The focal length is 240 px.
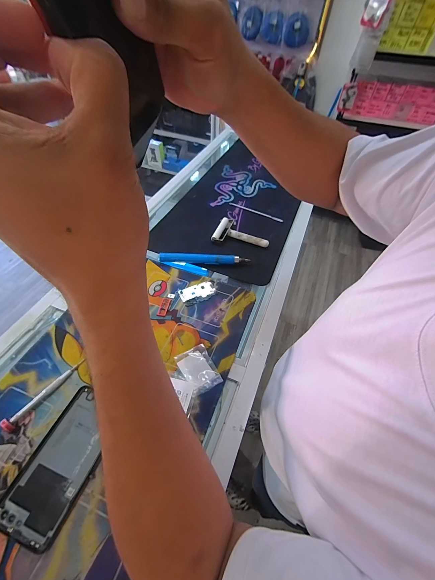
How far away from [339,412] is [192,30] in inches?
11.46

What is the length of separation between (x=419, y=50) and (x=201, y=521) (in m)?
2.455

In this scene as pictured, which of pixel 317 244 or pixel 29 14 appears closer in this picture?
pixel 29 14

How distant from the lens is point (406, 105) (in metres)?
1.793

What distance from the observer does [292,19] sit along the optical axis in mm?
1871

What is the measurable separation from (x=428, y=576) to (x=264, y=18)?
8.831 feet

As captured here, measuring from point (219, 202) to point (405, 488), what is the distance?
63.4cm

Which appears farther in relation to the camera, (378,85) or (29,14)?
(378,85)

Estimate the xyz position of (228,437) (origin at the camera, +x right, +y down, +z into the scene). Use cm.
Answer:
(1.4, 19.5, 29.8)

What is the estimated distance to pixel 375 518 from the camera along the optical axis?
5.43 inches

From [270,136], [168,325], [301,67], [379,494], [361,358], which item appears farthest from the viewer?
[301,67]

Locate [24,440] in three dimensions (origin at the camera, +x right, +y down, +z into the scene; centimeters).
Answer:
(-24.1, 19.2, 28.8)

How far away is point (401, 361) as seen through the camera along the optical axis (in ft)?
0.554

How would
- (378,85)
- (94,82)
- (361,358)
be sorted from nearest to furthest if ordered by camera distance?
(94,82), (361,358), (378,85)

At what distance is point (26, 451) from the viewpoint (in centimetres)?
27.9

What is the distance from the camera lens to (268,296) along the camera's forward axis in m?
0.460

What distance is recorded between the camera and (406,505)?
0.129 m

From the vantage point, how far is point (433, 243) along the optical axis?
0.655 ft

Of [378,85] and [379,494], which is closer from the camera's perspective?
[379,494]

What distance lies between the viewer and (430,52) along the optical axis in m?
1.529

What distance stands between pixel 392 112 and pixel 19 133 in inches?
98.16

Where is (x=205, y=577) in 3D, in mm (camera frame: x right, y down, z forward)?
(-8, 195, 147)

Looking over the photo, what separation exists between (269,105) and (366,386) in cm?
27.9
